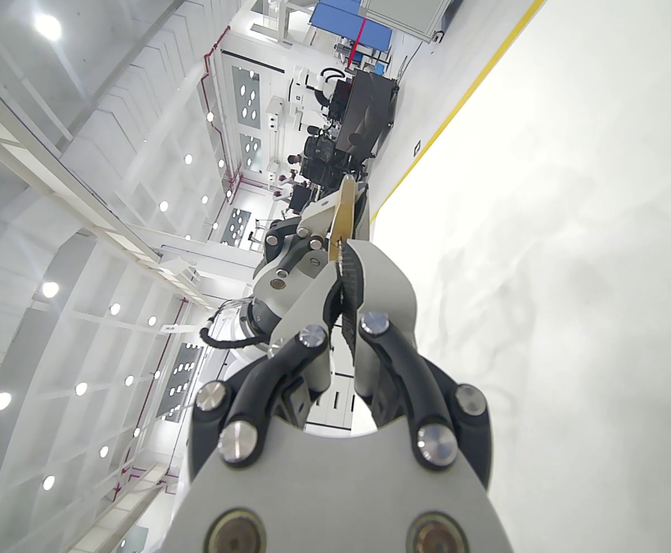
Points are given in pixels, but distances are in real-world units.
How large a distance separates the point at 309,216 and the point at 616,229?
23.2 centimetres

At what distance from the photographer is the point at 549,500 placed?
185mm

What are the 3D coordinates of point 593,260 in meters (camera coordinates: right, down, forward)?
(0.191, -0.011, 0.192)

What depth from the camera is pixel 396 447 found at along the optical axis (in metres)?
0.069

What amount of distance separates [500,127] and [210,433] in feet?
1.359

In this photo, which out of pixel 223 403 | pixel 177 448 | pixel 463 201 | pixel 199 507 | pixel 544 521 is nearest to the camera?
pixel 199 507

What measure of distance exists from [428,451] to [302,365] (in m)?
0.043

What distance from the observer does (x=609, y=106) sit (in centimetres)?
19.1

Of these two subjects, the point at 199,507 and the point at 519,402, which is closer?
the point at 199,507

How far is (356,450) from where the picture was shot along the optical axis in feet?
0.225

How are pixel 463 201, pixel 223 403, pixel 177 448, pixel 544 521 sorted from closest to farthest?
pixel 223 403 < pixel 544 521 < pixel 463 201 < pixel 177 448

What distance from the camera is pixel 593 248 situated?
0.193 m

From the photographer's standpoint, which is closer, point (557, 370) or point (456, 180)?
point (557, 370)

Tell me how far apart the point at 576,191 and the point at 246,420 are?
0.286 metres

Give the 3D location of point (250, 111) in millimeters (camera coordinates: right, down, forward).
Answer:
(-2229, -4385, 6693)

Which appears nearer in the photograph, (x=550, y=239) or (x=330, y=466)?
(x=330, y=466)

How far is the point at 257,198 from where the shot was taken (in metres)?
7.606

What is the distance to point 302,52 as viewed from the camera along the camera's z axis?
19.400 ft

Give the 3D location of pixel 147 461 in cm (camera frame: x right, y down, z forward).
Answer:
(-449.7, 444.8, 620.9)

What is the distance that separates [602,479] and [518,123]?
333mm

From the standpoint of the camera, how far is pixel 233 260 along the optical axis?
5.265 m

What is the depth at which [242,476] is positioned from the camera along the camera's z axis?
65 mm

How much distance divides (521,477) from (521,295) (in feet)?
0.495
